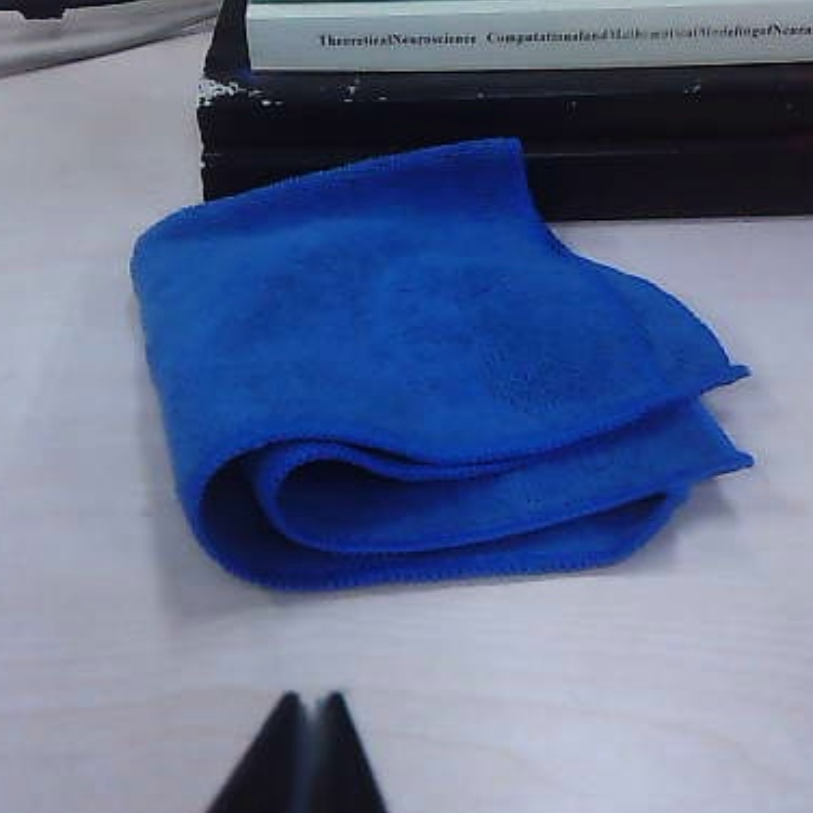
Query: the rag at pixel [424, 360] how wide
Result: roughly 16.3 centimeters
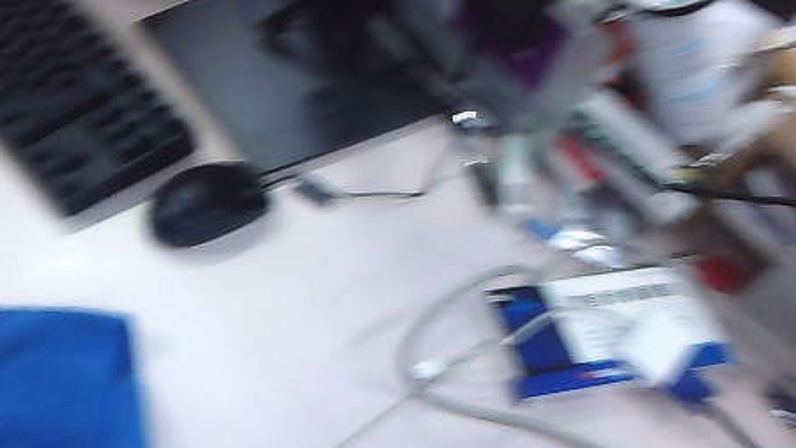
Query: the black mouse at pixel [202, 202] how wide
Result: roughly 6.2 centimeters
